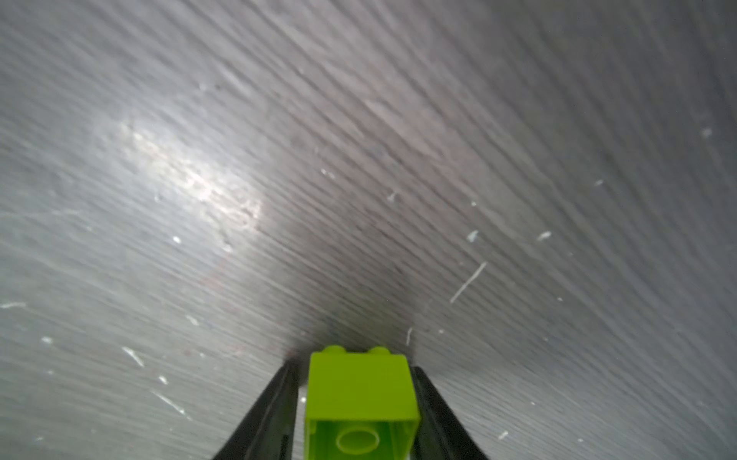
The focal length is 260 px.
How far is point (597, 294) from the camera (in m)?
0.087
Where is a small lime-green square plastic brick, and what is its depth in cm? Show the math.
Pixel: (362, 417)
Endpoints: (307, 402), (417, 402)
Apparent size = 417 − 307 = 110 px
Physical size ≈ 3.2 cm
Distance = focal length × physical size / apparent size = 260 × 3.2 / 110 = 7.6 cm
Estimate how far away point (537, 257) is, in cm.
7.9
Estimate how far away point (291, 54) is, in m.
0.054
